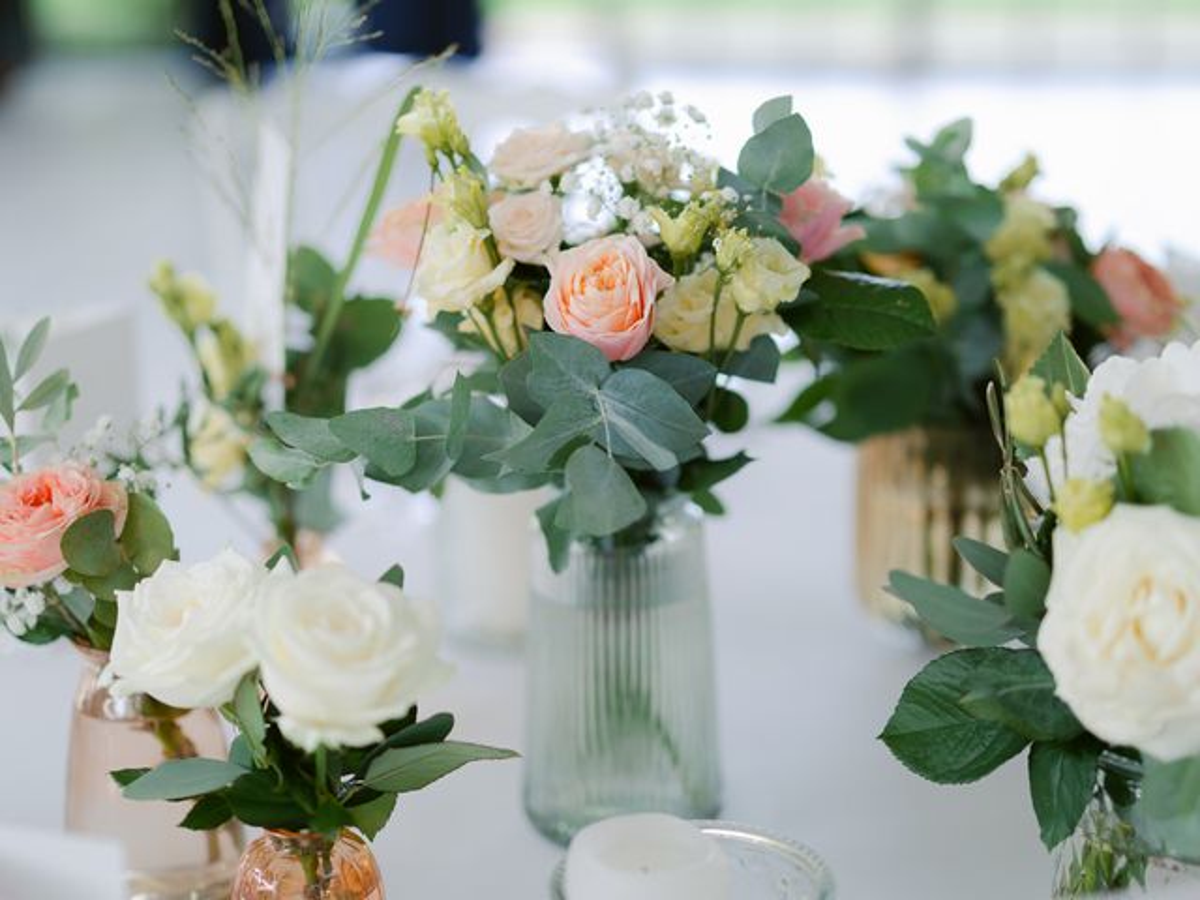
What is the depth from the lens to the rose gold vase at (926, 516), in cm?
127.2
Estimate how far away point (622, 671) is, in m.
1.000
